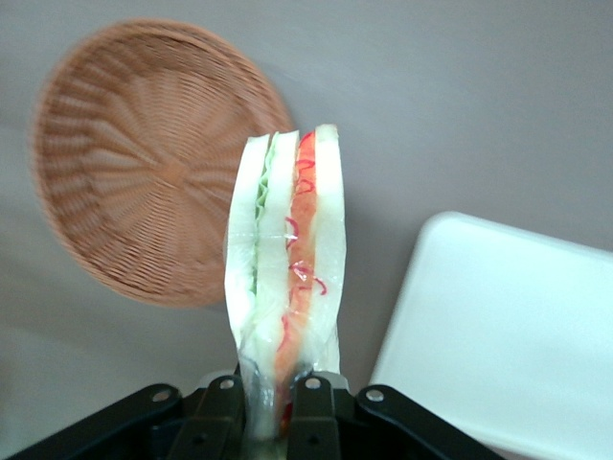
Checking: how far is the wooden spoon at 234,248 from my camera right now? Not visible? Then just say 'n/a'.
n/a
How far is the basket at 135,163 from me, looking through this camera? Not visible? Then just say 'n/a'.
42.7 cm.
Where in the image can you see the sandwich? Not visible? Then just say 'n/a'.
285,260
